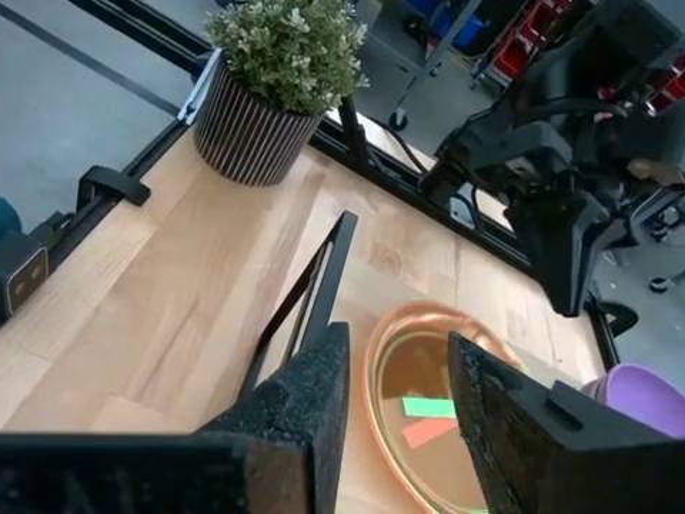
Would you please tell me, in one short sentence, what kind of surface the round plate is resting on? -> The plate is resting on a light wooden tabletop.
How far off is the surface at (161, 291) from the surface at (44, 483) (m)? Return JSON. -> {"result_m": 0.399}
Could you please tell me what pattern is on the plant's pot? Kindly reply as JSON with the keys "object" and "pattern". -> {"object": "plant pot", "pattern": "vertical stripes"}
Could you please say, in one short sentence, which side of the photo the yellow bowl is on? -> The bowl is on the right side, but it is purple rather than yellow.
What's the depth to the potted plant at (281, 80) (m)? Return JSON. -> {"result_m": 0.447}
